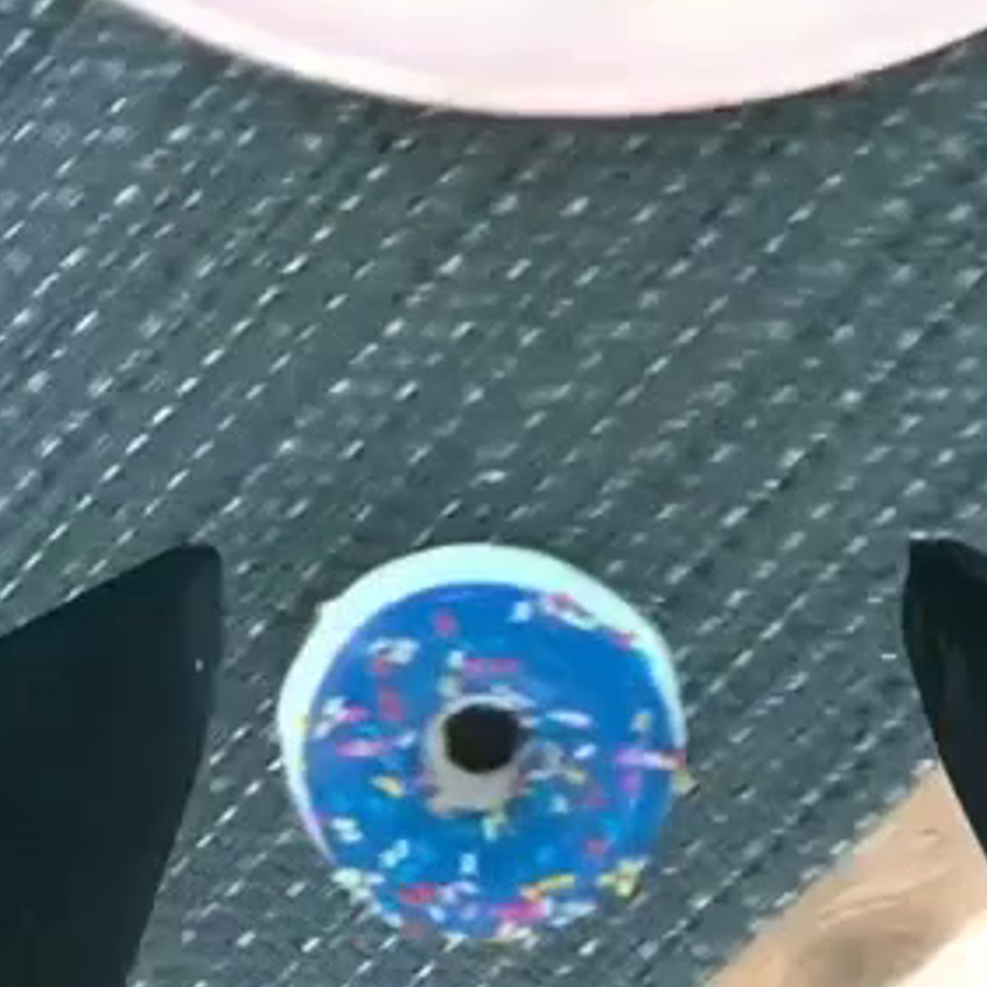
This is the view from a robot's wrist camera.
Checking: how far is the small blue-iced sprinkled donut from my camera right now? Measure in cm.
13.7 centimeters.
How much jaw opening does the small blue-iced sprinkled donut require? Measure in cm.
I'd put it at 4.8 centimeters.
